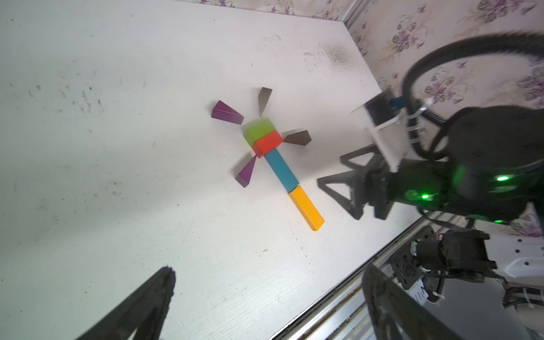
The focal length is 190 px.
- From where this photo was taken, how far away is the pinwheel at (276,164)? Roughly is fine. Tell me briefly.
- Somewhere near 40 cm.
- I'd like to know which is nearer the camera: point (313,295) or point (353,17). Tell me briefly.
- Point (313,295) is nearer the lens.
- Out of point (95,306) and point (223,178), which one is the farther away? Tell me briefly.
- point (223,178)
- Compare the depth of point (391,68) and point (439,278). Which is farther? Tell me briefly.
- Point (391,68) is more distant.
